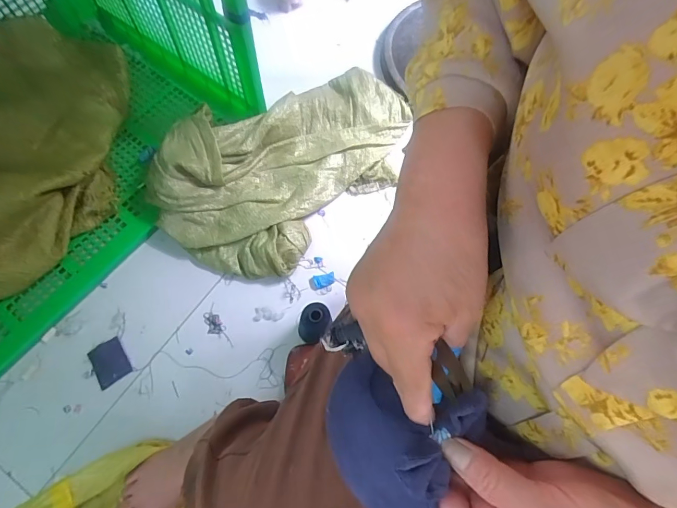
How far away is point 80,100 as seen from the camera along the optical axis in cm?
86.1

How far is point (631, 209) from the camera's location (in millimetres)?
165

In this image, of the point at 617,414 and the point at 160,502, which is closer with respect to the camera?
the point at 617,414

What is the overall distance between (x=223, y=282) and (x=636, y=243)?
2.478 feet

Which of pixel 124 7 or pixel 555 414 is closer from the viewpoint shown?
pixel 555 414

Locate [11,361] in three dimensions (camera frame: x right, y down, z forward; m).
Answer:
(-0.600, 0.198, 0.751)

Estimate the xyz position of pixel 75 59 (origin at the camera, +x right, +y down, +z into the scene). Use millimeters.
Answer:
(-566, -420, 882)

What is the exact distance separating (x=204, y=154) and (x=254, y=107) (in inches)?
7.51

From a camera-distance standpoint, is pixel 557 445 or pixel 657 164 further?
pixel 557 445

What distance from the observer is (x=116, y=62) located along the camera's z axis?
920mm

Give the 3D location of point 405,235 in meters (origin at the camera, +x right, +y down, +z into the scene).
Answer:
(0.037, -0.010, 0.228)

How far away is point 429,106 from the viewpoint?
0.260m

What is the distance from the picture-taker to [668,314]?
0.160 metres

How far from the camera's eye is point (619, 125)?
16.1cm

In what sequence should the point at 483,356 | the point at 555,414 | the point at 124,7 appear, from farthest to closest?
1. the point at 124,7
2. the point at 483,356
3. the point at 555,414

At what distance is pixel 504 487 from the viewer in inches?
8.81

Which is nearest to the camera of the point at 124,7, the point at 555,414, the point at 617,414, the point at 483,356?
the point at 617,414

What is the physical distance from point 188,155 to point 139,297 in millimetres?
299

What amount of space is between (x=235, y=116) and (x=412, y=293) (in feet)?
2.978

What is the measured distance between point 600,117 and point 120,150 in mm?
978

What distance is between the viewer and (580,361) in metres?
0.221

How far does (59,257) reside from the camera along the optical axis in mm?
795

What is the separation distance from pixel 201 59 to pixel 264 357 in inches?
25.76
